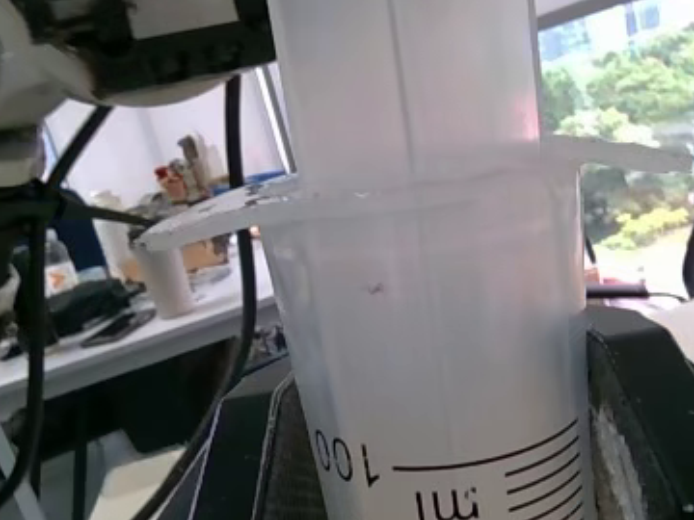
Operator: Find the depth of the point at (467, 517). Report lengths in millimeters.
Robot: approx. 76mm
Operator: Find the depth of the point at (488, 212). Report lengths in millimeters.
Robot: approx. 72mm
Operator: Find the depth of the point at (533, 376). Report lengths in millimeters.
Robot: approx. 75mm
